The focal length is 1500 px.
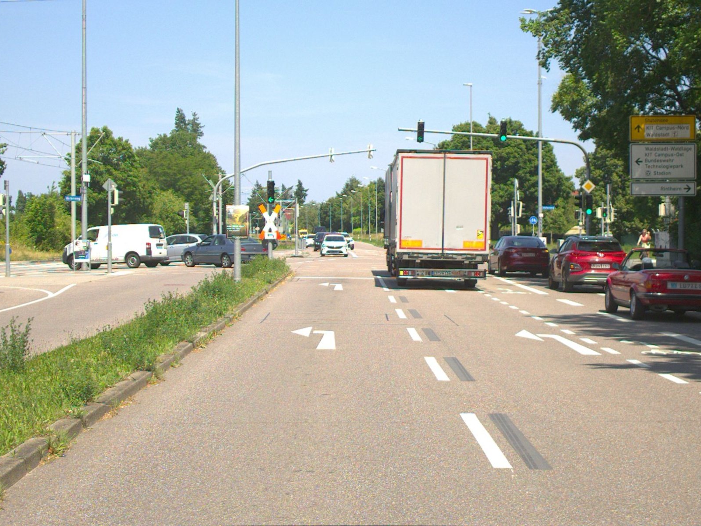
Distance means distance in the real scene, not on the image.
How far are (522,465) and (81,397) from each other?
3.87 m

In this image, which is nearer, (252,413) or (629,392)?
(252,413)

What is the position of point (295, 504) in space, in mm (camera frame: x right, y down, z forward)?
(-313, 1360, 8526)

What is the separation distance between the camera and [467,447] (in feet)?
35.7

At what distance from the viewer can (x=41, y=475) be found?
372 inches

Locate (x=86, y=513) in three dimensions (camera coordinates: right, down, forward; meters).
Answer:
(-1.43, 1.35, 8.13)

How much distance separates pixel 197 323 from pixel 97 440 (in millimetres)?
8604

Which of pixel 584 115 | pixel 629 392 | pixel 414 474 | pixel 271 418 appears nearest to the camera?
pixel 414 474

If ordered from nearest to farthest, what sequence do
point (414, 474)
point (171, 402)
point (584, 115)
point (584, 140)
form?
1. point (414, 474)
2. point (171, 402)
3. point (584, 115)
4. point (584, 140)

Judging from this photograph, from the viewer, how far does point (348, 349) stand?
20.0 metres

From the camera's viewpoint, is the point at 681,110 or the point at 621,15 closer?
the point at 621,15

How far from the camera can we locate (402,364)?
17.7 meters

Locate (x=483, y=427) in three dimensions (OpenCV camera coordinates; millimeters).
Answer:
(1062, 1303, 12027)

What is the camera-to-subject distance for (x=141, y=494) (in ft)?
28.8

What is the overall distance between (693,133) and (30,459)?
44.7 m

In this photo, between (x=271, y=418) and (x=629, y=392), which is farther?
(x=629, y=392)

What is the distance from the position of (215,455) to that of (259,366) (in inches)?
270

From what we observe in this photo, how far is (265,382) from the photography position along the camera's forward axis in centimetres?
1536

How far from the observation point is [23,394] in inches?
508

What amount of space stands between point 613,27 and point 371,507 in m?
41.9

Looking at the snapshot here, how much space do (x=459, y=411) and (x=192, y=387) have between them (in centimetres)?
305

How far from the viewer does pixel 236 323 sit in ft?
79.1

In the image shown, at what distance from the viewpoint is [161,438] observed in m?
11.1
